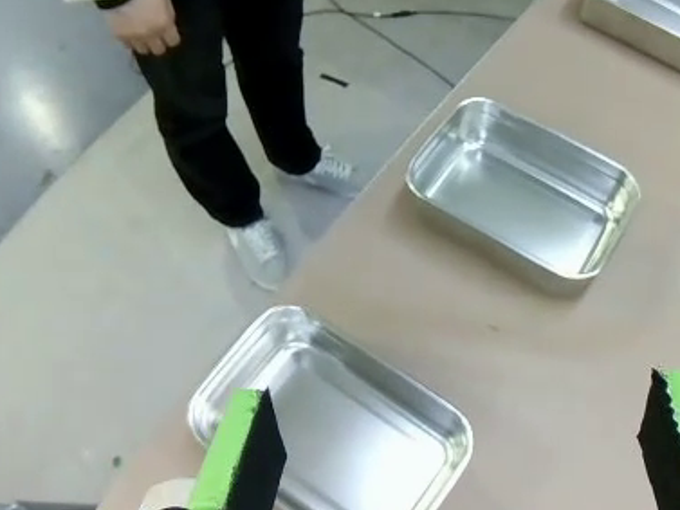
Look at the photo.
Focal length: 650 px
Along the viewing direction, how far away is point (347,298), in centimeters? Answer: roughly 55.3cm
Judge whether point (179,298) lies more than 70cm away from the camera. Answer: yep
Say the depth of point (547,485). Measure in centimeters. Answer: roughly 46.7cm
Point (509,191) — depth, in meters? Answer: roughly 0.581m
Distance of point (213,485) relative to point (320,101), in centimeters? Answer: roughly 179.5cm
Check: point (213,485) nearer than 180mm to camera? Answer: yep
